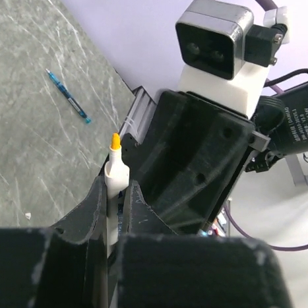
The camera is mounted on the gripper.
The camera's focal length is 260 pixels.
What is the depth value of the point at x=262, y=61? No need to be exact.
0.17 metres

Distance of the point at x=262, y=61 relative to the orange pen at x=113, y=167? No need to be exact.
0.12 metres

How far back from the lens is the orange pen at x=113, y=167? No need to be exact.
0.13 metres

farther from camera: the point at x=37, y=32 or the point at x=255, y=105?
the point at x=37, y=32

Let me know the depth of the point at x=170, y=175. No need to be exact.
0.17 metres

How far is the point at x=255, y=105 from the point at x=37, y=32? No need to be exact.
0.44 metres

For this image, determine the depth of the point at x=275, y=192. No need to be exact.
1.03 metres

